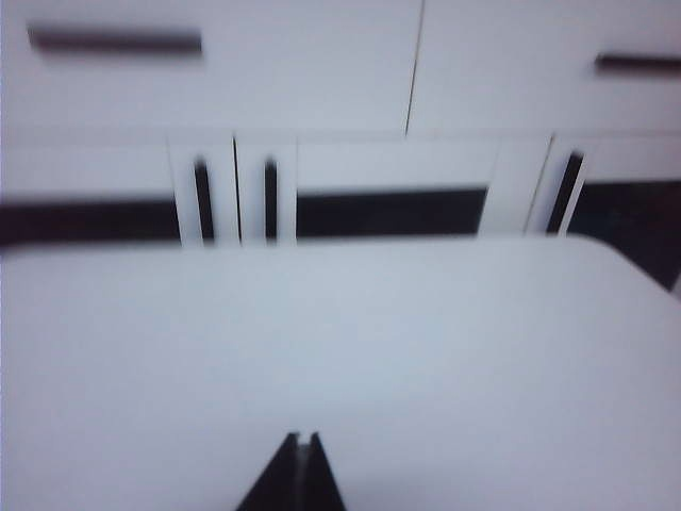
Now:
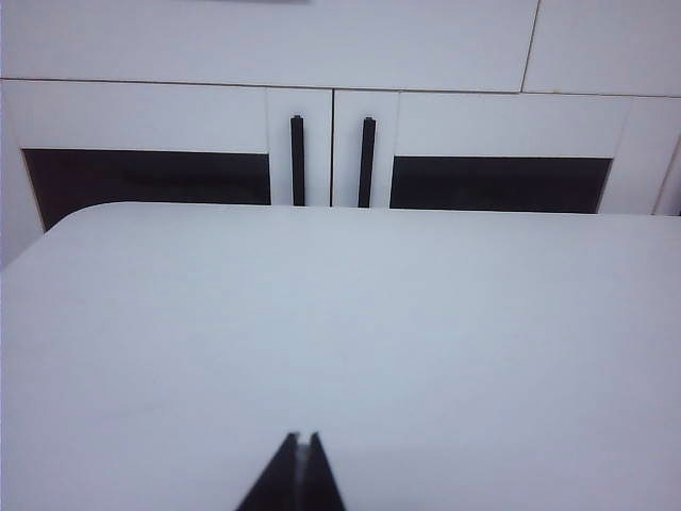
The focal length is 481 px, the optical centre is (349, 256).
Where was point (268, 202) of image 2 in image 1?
[177, 235]
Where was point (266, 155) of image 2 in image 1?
[172, 195]
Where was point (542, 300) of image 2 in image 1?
[418, 334]
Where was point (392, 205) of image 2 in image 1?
[298, 233]
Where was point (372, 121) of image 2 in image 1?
[273, 162]
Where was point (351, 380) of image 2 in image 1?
[252, 433]
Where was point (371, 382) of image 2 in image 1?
[269, 433]
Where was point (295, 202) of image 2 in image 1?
[204, 233]
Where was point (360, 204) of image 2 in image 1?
[267, 234]
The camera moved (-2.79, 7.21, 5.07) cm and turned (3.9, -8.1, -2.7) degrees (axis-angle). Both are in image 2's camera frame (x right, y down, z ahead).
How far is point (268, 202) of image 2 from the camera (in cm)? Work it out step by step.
Same point in image 1: (177, 235)
Lens distortion: small
Without the rotation = (177, 235) rotated by (-3.9, 8.1, 2.7) degrees = (251, 262)
Parallax in y = 262 - 202 = 60 px
Pixels from centre = 262 - 256 = 6 px
Depth = (focal length * move down - pixels from centre * move ahead) / parallax = (481 * 7.21 - 6 * 5.07) / 60 = (3468.01 - 30.42) / 60 = 3437.59 / 60 = 57.3 cm
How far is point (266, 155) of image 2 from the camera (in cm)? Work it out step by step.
Same point in image 1: (172, 195)
Lens distortion: small
Without the rotation = (172, 195) rotated by (-3.9, 8.1, 2.7) degrees = (249, 224)
Parallax in y = 224 - 155 = 69 px
Pixels from centre = 224 - 256 = -32 px
Depth = (focal length * move down - pixels from centre * move ahead) / parallax = (481 * 7.21 - (-32) * 5.07) / 69 = (3468.01 - (-162.24)) / 69 = 3630.25 / 69 = 52.6 cm
